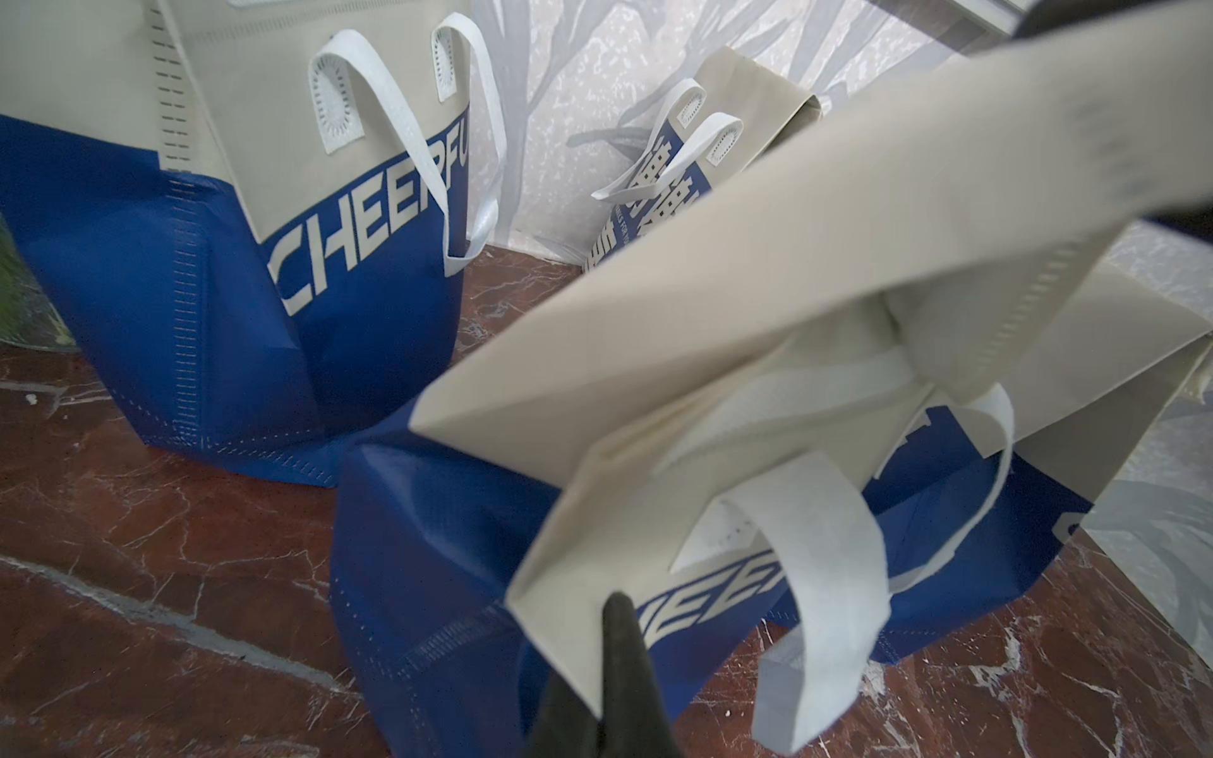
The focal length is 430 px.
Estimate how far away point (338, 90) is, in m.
0.167
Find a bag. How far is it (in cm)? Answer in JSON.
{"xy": [196, 248], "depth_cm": 17.7}
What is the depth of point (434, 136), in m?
0.232
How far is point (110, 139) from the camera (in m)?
0.147
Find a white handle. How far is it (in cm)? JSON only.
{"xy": [718, 130], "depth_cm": 31.5}
